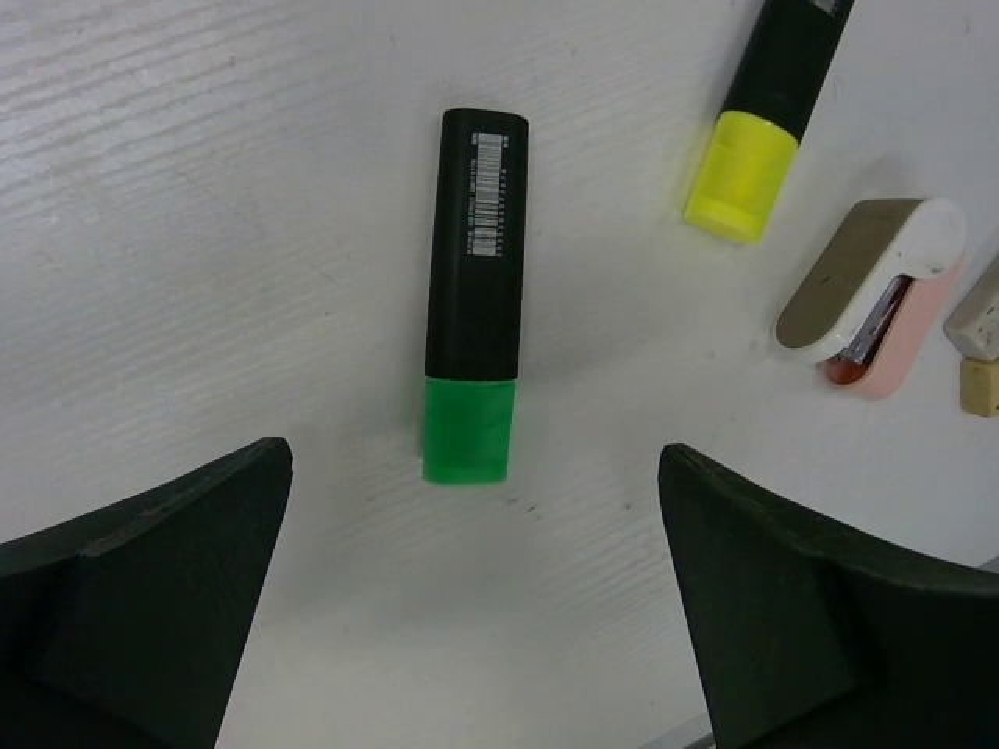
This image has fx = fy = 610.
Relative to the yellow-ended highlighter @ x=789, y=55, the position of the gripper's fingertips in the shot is lower.
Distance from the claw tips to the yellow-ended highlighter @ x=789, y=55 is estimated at 14.6 cm.
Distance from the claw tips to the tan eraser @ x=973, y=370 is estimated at 20.9 cm.
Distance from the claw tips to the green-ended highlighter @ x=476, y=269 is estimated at 5.1 cm.
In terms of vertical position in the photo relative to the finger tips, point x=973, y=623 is further down.
